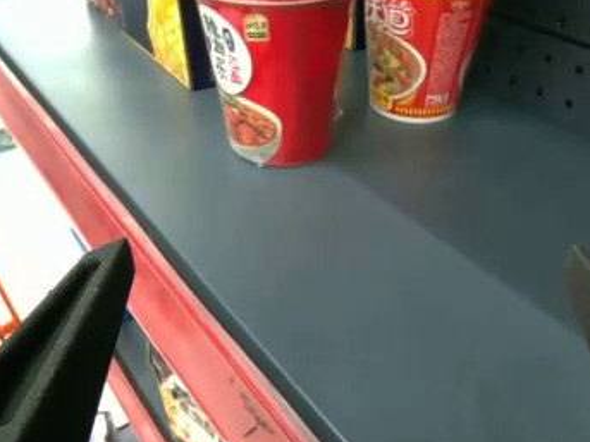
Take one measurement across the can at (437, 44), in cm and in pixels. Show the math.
Physical size ~ 8.0 cm
Opposite edges: (367, 44), (477, 44)
Size in pixels = 477 - 367 = 110 px
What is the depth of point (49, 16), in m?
0.57
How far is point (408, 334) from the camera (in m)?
0.28
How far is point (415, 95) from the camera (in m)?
0.42
